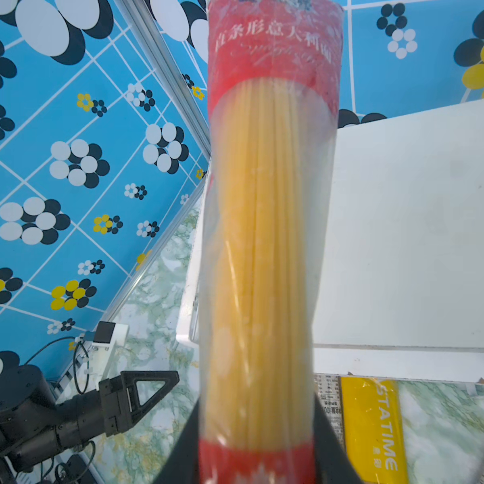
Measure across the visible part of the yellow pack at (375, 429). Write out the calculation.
Actual span ≈ 8.0 cm
Edge pixels: (344, 433), (401, 427)
Apparent span = √((401 - 344)² + (433 - 427)²) = 57 px
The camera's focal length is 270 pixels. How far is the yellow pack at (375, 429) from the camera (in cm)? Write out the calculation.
Distance = focal length × actual span / apparent span = 270 × 8.0 / 57 = 37.9 cm
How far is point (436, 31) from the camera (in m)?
0.339
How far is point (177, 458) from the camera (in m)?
0.061
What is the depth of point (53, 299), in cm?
61.6
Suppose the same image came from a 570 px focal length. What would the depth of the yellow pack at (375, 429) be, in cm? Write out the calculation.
Distance = focal length × actual span / apparent span = 570 × 8.0 / 57 = 80.0 cm
